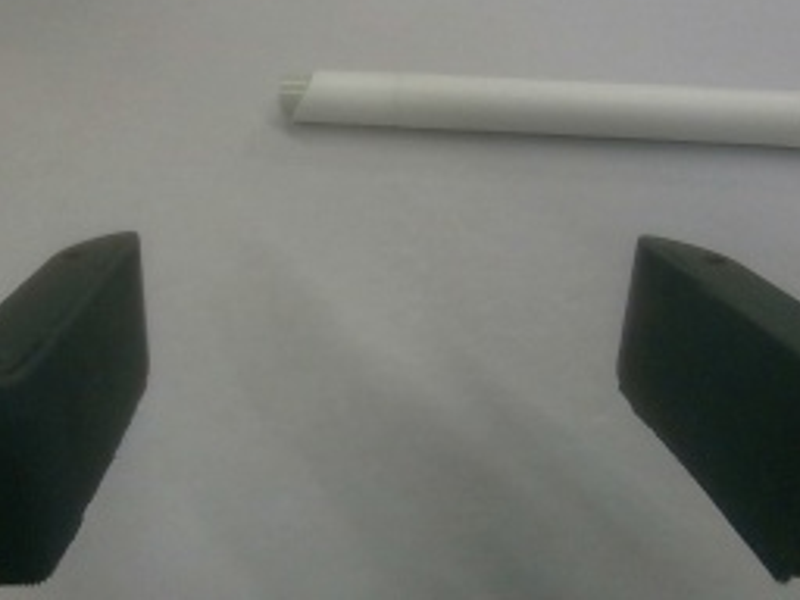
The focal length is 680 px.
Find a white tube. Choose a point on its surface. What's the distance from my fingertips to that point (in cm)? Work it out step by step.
Where the fingertips would meet: at (377, 264), depth ≈ 11.2 cm
White tube: at (410, 101), depth ≈ 16.0 cm
Forward = object depth - fingertip depth = 16.0 - 11.2 = 4.8 cm
Right of the fingertips ≈ 1.2 cm
Down from the fingertips ≈ -3.6 cm
Straight-line distance = sqrt(forward^2 + right^2 + down^2) = sqrt(4.8^2 + 1.2^2 + (-3.6)^2) = 6.1 cm
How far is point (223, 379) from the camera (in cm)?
13.6
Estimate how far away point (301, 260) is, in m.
0.149
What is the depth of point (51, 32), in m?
0.195
